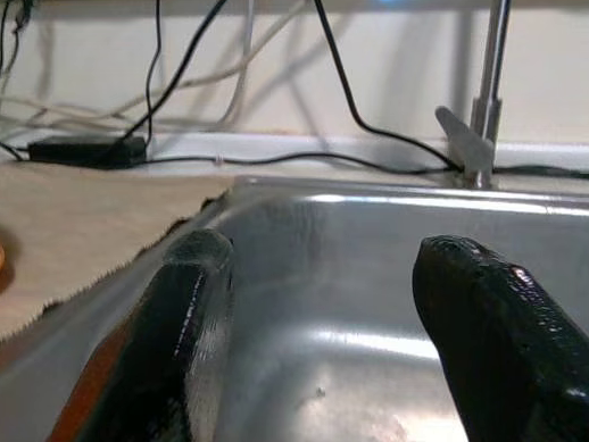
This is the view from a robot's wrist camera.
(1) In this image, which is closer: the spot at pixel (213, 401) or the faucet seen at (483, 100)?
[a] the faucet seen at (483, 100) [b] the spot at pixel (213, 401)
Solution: [b]
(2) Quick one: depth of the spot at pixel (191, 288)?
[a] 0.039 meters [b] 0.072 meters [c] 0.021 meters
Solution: [b]
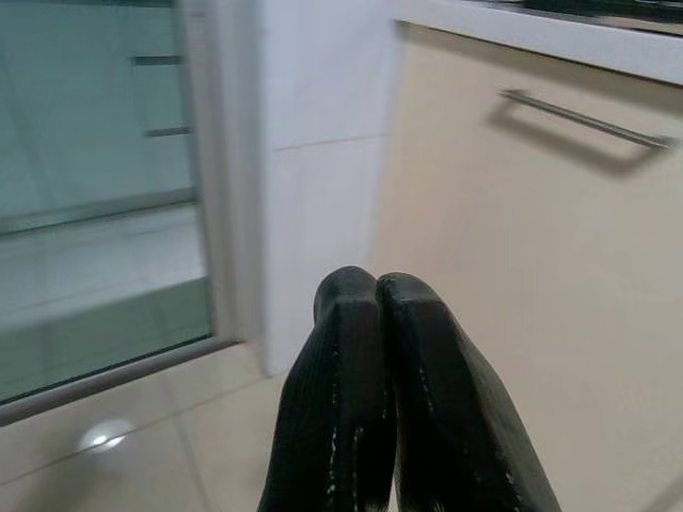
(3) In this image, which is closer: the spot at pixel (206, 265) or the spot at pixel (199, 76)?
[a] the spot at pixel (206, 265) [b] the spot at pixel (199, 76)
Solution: [b]
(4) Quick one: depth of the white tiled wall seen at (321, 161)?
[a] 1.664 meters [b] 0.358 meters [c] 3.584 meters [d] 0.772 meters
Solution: [d]
